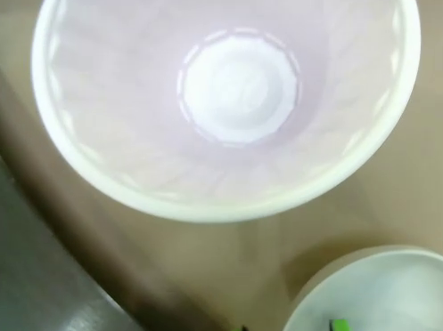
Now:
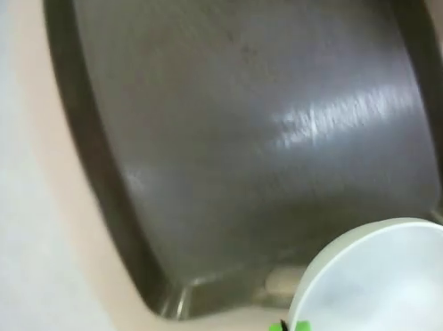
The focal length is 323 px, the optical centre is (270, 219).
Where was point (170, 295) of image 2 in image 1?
out of view
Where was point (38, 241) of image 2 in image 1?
out of view
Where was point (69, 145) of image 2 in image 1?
out of view
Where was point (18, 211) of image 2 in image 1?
out of view
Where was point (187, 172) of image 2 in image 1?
out of view
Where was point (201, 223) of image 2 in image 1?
out of view
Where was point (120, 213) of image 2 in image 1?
out of view
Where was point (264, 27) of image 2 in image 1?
out of view
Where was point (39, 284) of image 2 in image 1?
out of view
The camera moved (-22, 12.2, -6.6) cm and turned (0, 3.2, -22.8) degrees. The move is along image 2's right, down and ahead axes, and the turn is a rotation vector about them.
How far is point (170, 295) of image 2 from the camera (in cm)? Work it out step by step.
Same point in image 1: out of view, so can't triangulate
Estimated depth ≈ 26.5 cm
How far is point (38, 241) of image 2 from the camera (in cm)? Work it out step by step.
Same point in image 1: out of view, so can't triangulate
Estimated depth ≈ 23.7 cm
